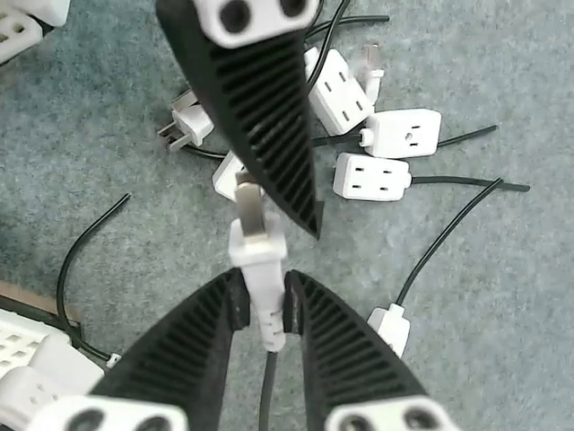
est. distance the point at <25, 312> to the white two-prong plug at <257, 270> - 19.0cm
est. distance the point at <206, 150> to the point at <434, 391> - 27.2cm
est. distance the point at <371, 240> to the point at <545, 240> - 18.2cm
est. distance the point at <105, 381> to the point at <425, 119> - 25.5cm
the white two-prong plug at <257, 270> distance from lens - 11.6cm
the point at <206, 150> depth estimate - 25.5cm
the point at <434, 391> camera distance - 34.3cm
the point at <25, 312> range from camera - 23.3cm
